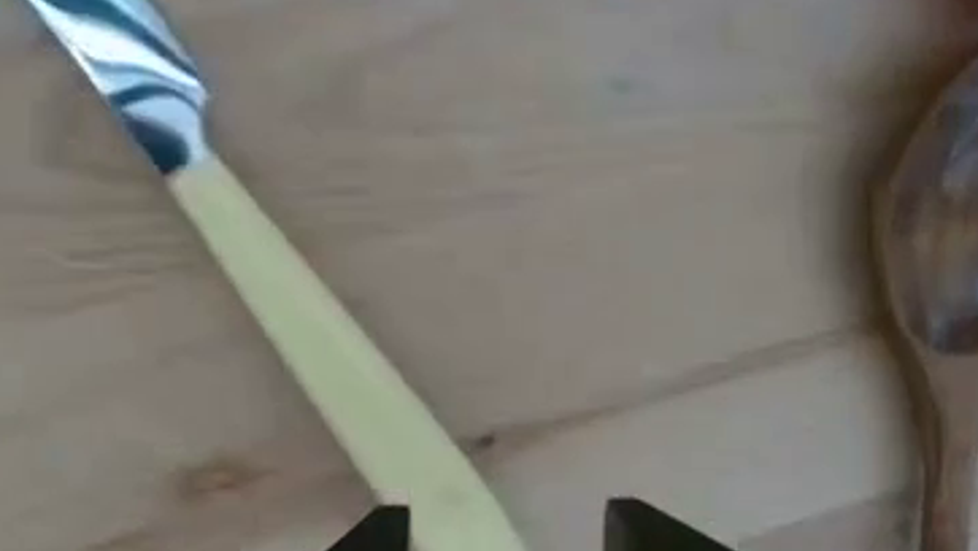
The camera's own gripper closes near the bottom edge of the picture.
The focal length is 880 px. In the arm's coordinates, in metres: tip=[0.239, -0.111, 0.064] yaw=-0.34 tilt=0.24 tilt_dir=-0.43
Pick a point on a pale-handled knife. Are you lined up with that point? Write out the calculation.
Pale-handled knife: at (333, 384)
Where the gripper would land: (392, 355)
Error right in the picture ≈ -0.012 m
Error up in the picture ≈ -0.004 m
Picture right, in the arm's axes = (cos(yaw), sin(yaw)) = (cos(-0.34), sin(-0.34)) = (0.943, -0.333)
Picture up, in the arm's axes = (-sin(yaw), cos(yaw)) = (0.333, 0.943)
Move = error right × picture right + error up × picture up = -0.012 × (0.943, -0.333) + (-0.004) × (0.333, 0.943) = (-0.013, 0.000) m
New position = tip + move = (0.239, -0.111) + (-0.013, 0.000) = (0.226, -0.111) m
Distance to move = √((-0.013)² + 0.000²) = 0.013 m
Lined up (within 0.02 m)? 0.013 < 0.02, so yes
